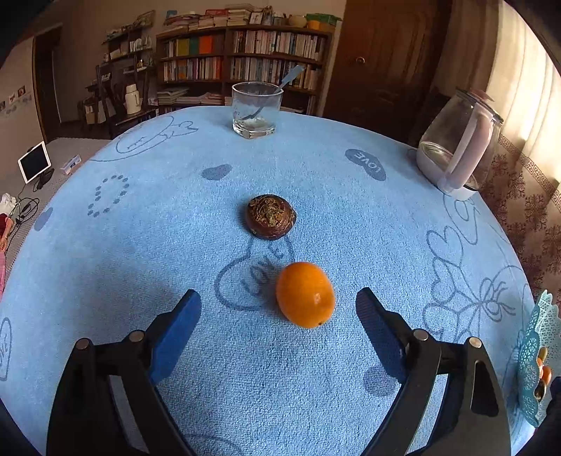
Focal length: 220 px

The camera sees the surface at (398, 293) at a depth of 0.16 meters.
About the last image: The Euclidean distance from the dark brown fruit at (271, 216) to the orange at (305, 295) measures 0.07 meters.
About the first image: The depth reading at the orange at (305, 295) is 0.12 meters.
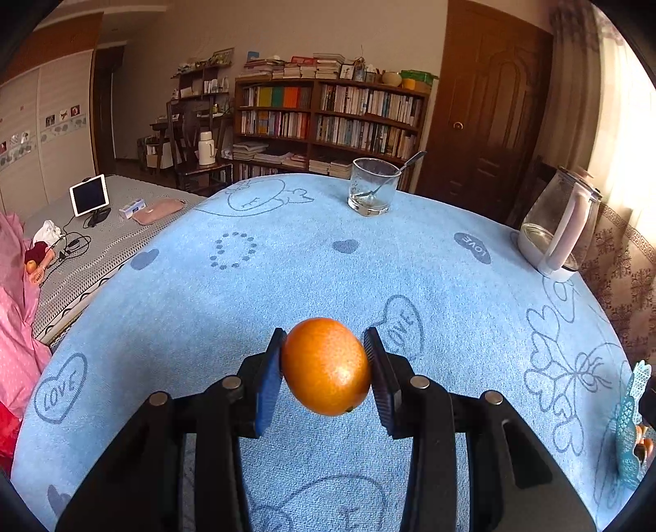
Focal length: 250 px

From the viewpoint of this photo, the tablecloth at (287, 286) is 0.23 meters away.
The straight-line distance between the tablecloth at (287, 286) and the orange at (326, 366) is 0.15 meters.
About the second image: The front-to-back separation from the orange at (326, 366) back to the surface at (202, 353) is 0.08 meters.
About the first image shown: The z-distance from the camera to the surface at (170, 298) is 0.13 meters.
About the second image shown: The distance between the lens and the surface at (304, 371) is 0.09 meters.
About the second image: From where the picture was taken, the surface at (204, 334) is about 0.18 meters away.
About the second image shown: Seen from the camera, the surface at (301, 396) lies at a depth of 0.09 meters.
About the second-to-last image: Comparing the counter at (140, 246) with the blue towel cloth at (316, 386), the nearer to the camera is the blue towel cloth.
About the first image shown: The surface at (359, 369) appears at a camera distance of 0.12 meters.
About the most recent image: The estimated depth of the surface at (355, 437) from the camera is 0.14 meters.
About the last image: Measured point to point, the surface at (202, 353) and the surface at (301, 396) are 0.11 meters apart.
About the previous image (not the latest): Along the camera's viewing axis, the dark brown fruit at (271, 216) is 0.17 meters out.
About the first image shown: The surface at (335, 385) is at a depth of 0.11 meters.
